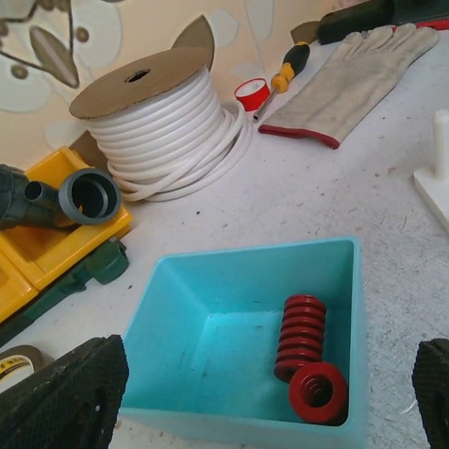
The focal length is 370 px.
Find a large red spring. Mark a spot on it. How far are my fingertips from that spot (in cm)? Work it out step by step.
Where the fingertips would meet: pixel (273, 360), depth ≈ 9.5 cm
Large red spring: pixel (304, 321), depth ≈ 23.5 cm
Ahead = object depth - fingertip depth = 23.5 - 9.5 = 14.0 cm
Right of the fingertips ≈ 2.0 cm
Down from the fingertips ≈ 2.4 cm
Distance = sqrt(ahead^2 + right^2 + down^2) = sqrt(14.0^2 + 2.0^2 + 2.4^2) = 14.3 cm
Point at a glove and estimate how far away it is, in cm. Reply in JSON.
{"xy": [369, 63], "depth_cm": 46.0}
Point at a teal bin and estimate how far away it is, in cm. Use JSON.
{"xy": [201, 339], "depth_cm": 28.8}
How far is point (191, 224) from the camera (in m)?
0.402
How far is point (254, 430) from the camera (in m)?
0.175
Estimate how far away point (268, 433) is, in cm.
17.2
